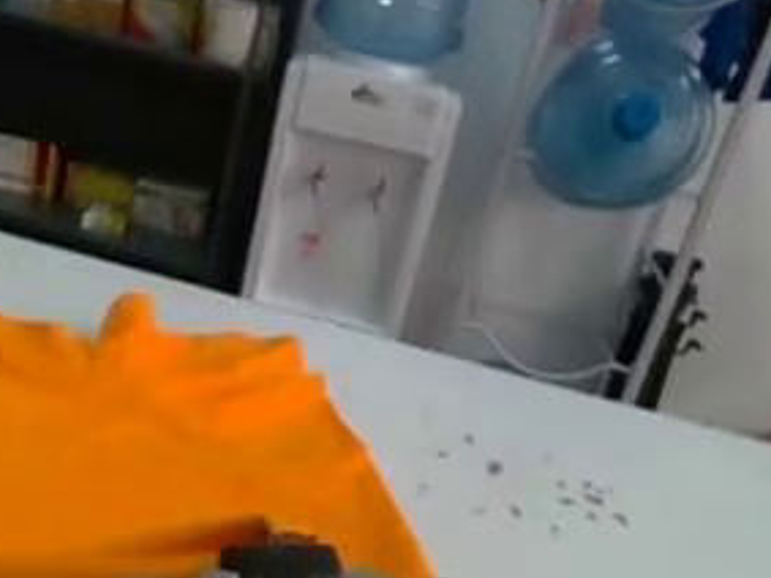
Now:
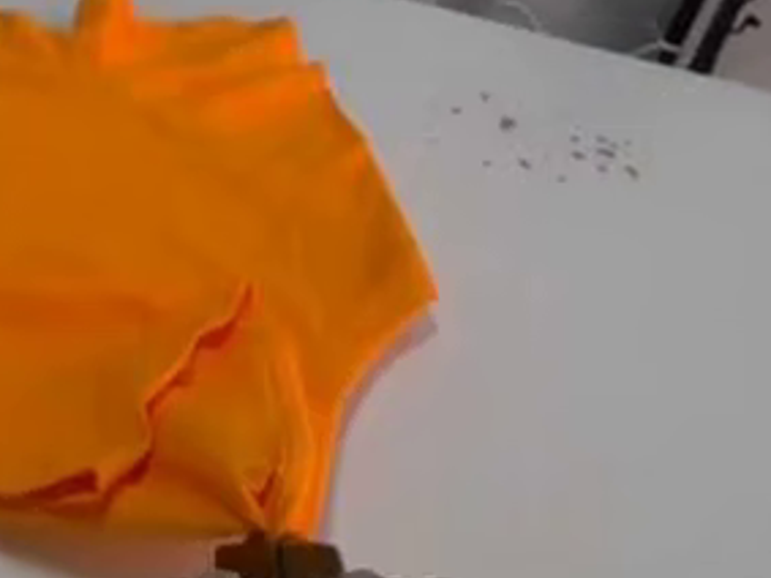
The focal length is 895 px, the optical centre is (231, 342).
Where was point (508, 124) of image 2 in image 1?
[495, 468]
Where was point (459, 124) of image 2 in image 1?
[447, 467]
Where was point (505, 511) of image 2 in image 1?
out of view
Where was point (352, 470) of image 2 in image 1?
out of view
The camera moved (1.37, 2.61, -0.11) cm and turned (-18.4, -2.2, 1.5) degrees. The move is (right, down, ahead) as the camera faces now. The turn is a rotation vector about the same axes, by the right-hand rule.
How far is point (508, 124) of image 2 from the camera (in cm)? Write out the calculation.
In image 1: (495, 468)
Lens distortion: small
With the camera's turn undone = (495, 468) rotated by (18.4, 2.2, -1.5) degrees = (535, 170)
Parallax in y = 170 − 124 = 46 px
Pixels from centre = 170 − 342 = -172 px
Depth = (focal length × move down − pixels from centre × move ahead) / parallax = (895 × 2.61 − (-172) × (-0.11)) / 46 = (2335.95 − 18.92) / 46 = 2317.03 / 46 = 50.4 cm
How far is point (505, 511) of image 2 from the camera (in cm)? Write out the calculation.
In image 1: out of view, so can't triangulate
Depth ≈ 28.8 cm
